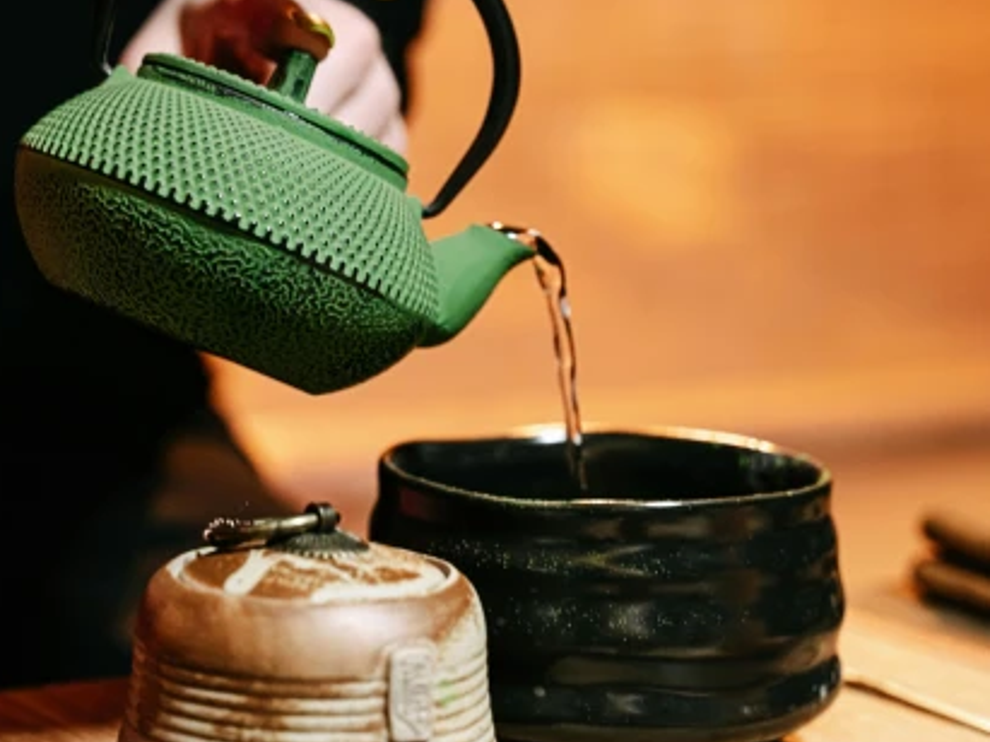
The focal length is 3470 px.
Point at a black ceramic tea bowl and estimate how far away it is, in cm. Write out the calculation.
Location: (637, 584)
Edge pixels: (376, 502), (834, 646)
Size in pixels = sqrt((834 - 376)**2 + (646 - 502)**2) = 480 px
Physical size ~ 12.8 cm
Distance from the camera = focal length * physical size / size in pixels = 3470 * 12.8 / 480 = 92.5 cm
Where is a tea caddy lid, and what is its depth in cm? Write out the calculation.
Location: (304, 564)
Edge pixels: (174, 560), (454, 574)
Size in pixels = sqrt((454 - 174)**2 + (574 - 560)**2) = 280 px
Physical size ~ 6.9 cm
Distance from the camera = focal length * physical size / size in pixels = 3470 * 6.9 / 280 = 85.5 cm
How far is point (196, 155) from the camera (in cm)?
86.4
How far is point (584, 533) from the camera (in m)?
0.919
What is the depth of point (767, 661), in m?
0.930
